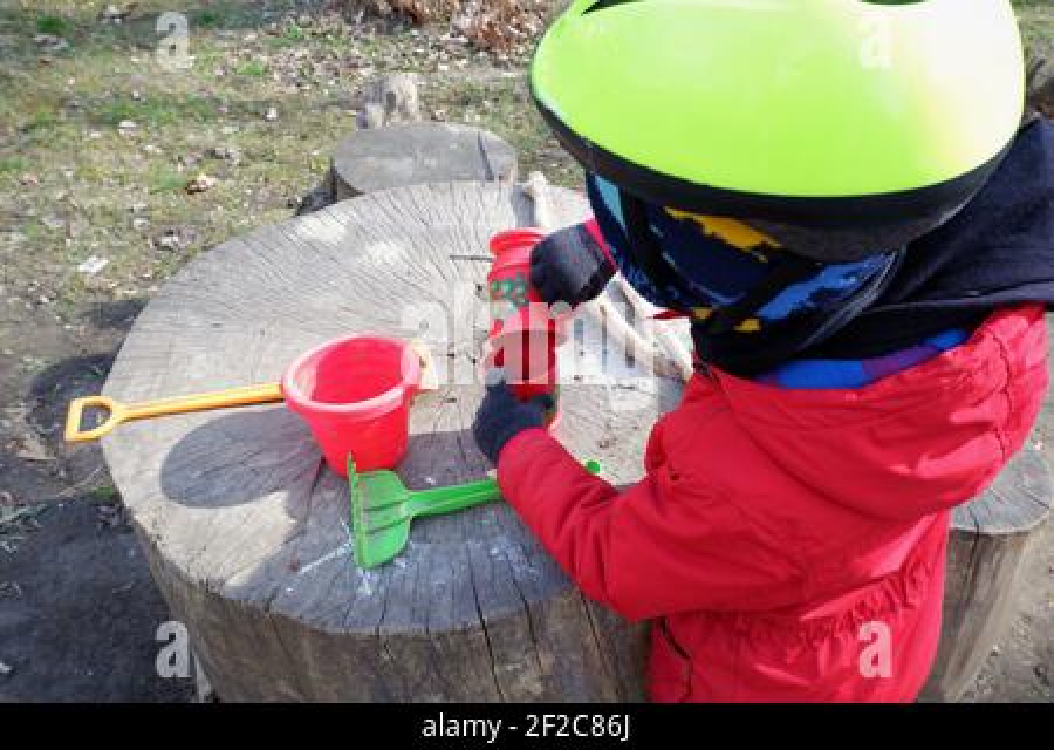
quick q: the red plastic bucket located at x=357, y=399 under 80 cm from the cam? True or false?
False
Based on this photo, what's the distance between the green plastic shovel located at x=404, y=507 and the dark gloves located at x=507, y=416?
12 cm
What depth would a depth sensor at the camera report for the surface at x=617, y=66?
102 cm
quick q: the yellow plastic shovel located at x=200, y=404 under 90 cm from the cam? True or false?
False
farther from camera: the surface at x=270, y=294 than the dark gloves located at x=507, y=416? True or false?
True
